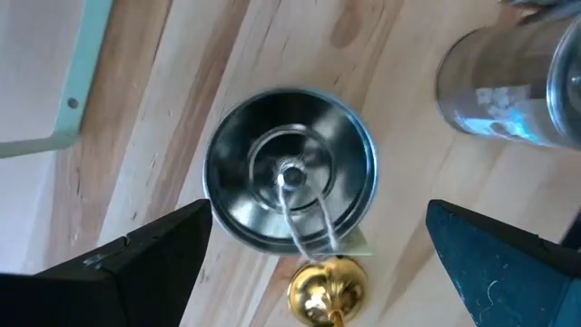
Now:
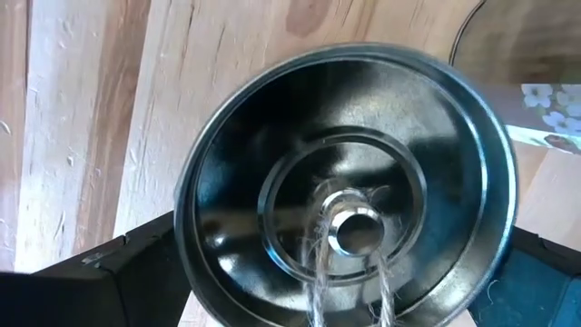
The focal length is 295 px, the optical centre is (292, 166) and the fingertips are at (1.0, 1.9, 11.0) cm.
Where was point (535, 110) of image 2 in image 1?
[483, 106]
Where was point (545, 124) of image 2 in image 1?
[489, 115]
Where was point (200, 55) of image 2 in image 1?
[269, 55]
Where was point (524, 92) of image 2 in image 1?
[477, 94]
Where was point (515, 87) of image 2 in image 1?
[472, 91]
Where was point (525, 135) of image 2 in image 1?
[480, 125]
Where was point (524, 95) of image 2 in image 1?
[477, 96]
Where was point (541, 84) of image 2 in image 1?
[487, 88]
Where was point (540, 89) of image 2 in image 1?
[485, 92]
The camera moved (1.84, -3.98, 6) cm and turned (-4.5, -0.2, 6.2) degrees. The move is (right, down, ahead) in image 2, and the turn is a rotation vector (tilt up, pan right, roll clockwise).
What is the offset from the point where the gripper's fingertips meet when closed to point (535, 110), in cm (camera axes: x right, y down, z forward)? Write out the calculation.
Same point in image 1: (483, 106)
Lens distortion: small
Corrected for the turn = (483, 106) rotated by (4.5, 0.2, -6.2) degrees = (480, 60)
Disparity in x = 480 − 535 = -55 px
Pixels from centre = 480 − 292 = 188 px
Depth = (focal length × move right − pixels from centre × move ahead) / disparity = (295 × 1.84 − 188 × 6) / (-55) = (542.8 − 1128) / (-55) = -585.2 / (-55) = 10.6 cm
Right of the camera = (x − centre x) × depth / focal length = (535 − 292) × 10.6 / 295 = 8.7 cm
Down from the camera = (y − centre y) × depth / focal length = (110 − 166) × 10.6 / 295 = -2.0 cm
From the fingertips = (right, down, depth) − fingertips = (8.7, -2.0, 10.6) − (1.0, 1.9, 11.0) = (7.7, -3.9, -0.4) cm
Would the fingertips close on that exact spot? no
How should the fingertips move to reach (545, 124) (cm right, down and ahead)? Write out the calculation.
Same point in image 1: (489, 115)
Lens distortion: small
Corrected for the turn = (489, 115) rotated by (4.5, 0.2, -6.2) degrees = (486, 69)
Disparity in x = 486 − 545 = -59 px
Pixels from centre = 486 − 292 = 194 px
Depth = (focal length × move right − pixels from centre × move ahead) / disparity = (295 × 1.84 − 194 × 6) / (-59) = (542.8 − 1164) / (-59) = -621.2 / (-59) = 10.5 cm
Right of the camera = (x − centre x) × depth / focal length = (545 − 292) × 10.5 / 295 = 9.0 cm
Down from the camera = (y − centre y) × depth / focal length = (124 − 166) × 10.5 / 295 = -1.5 cm
From the fingertips = (right, down, depth) − fingertips = (9.0, -1.5, 10.5) − (1.0, 1.9, 11.0) = (8.0, -3.4, -0.5) cm
Would the fingertips close on that exact spot? no
